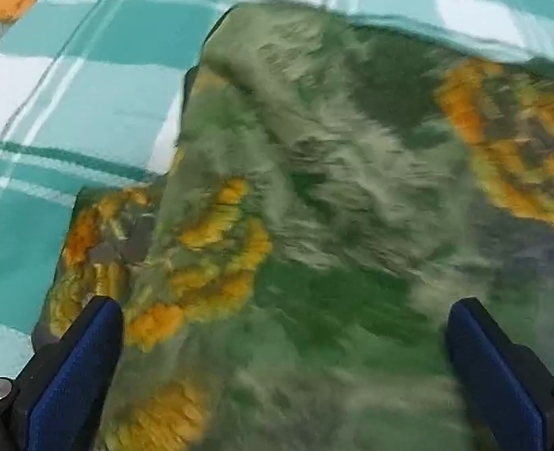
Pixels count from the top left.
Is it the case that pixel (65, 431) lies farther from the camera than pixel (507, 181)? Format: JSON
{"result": false}
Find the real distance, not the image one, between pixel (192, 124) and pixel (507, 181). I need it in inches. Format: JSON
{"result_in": 4.5}
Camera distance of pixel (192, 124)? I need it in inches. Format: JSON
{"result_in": 5.2}
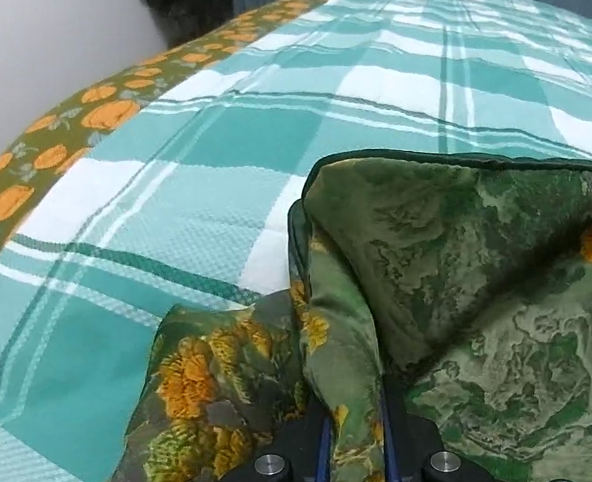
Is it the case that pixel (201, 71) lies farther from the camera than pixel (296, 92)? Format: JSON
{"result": true}
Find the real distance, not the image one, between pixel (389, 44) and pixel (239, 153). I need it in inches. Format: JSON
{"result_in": 11.2}
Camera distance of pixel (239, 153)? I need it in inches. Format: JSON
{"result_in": 8.5}
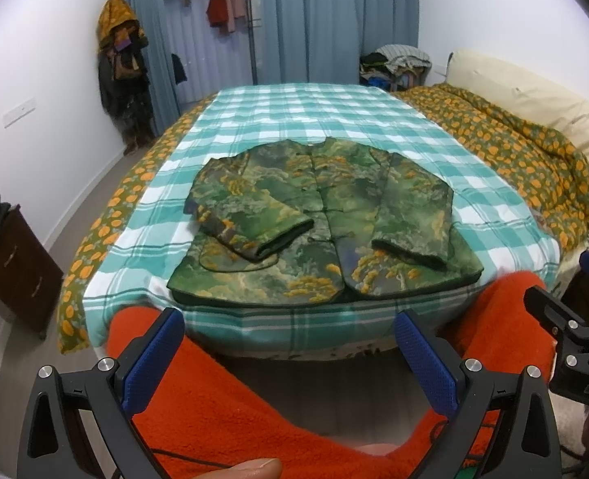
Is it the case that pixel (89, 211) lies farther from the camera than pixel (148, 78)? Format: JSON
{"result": false}
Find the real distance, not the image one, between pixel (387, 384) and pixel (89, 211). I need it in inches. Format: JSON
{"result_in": 88.1}
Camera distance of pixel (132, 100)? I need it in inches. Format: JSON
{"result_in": 69.6}
